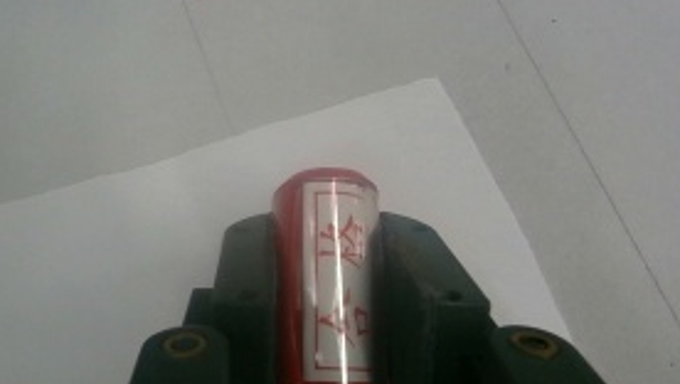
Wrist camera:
Question: Which is nearer to the camera, would you say: the red stamp at (328, 306) or the spot at pixel (452, 33)? Answer in a sentence.
Answer: The red stamp at (328, 306) is closest.

Question: need distance the spot at pixel (452, 33) to the red stamp at (328, 306)
In cm, please. Tell me briefly.
Answer: Approximately 11.0 centimeters.

Question: How much distance separates the camera from the spot at pixel (181, 129)? In cm, please. Answer in a sentence.
Answer: That's 14.4 centimeters.

Question: Could you estimate how far the spot at pixel (412, 343) is from the camera? In cm, please. Answer in a sentence.
Answer: The spot at pixel (412, 343) sits about 7.8 centimeters away.

Question: Estimate the real-world distance between the spot at pixel (617, 3) and the spot at pixel (181, 129). In cm, please. Tell me briefly.
Answer: About 14.0 centimeters apart.

Question: From where this photo was taken, how far away is the spot at pixel (114, 237)? In cm, please. Answer in a sentence.
Answer: The depth is 13.1 centimeters.

Question: distance camera the spot at pixel (631, 40)
In cm, please. Answer in a sentence.
Answer: The depth is 17.7 centimeters.

Question: Estimate the true distance between the spot at pixel (481, 124) and the spot at pixel (412, 343). In cm, please. Tell me briefly.
Answer: About 9.5 centimeters.

